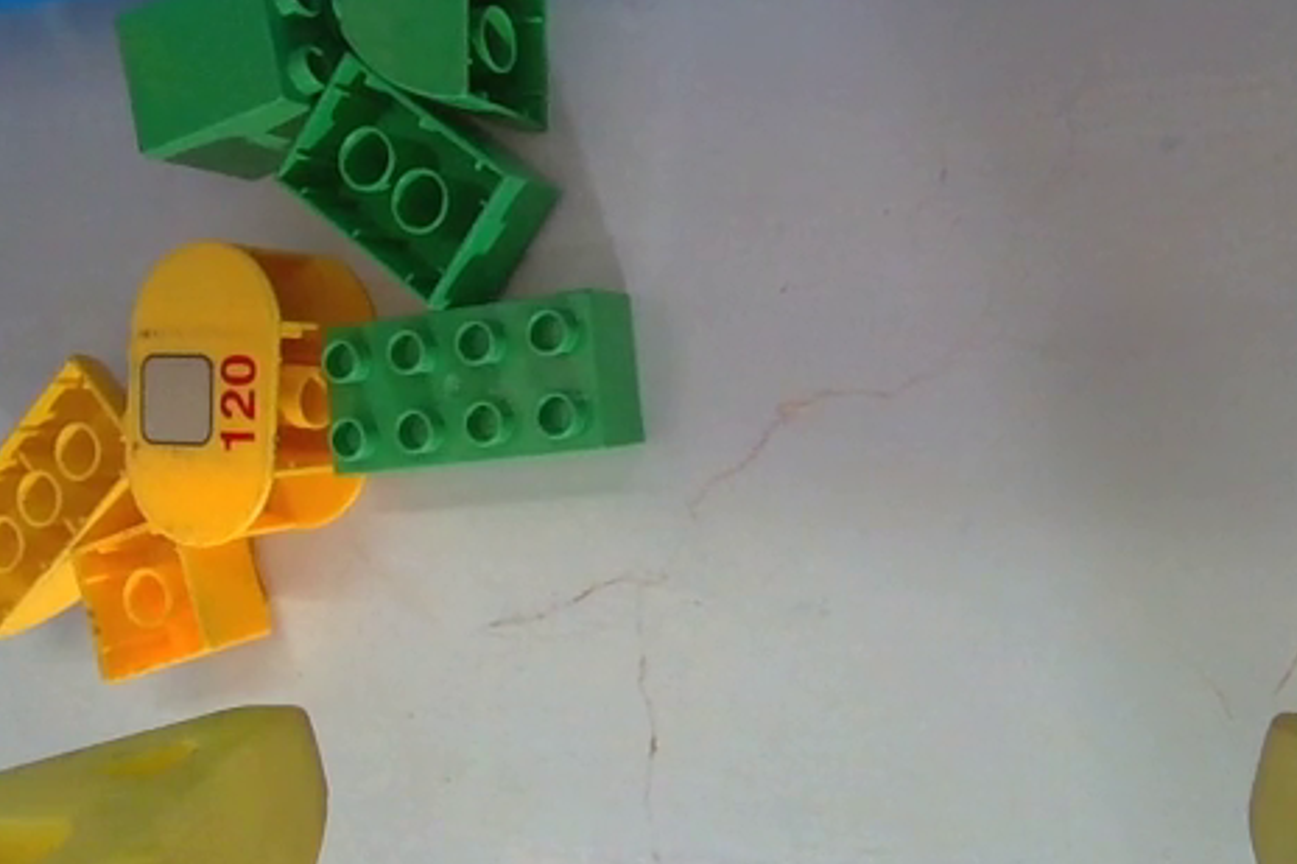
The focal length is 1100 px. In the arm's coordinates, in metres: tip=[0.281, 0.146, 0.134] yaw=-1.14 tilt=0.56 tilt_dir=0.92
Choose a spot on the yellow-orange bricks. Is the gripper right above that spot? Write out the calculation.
Yellow-orange bricks: pixel (26, 499)
Where the gripper would land: (968, 564)
Error right in the picture ~ -0.213 m
Error up in the picture ~ 0.008 m
Picture right, in the arm's axes = (cos(yaw), sin(yaw)) = (cos(-1.14), sin(-1.14)) = (0.418, -0.909)
Picture up, in the arm's axes = (-sin(yaw), cos(yaw)) = (0.909, 0.418)
Move = error right * picture right + error up * picture up = -0.213 * (0.418, -0.909) + 0.008 * (0.909, 0.418) = (-0.082, 0.197) m
New position = tip + move = (0.281, 0.146) + (-0.082, 0.197) = (0.199, 0.343) m
Length of the move = sqrt((-0.082)**2 + 0.197**2) = 0.213 m
Lined up (within 0.02 m)? 0.213 >= 0.02, so no
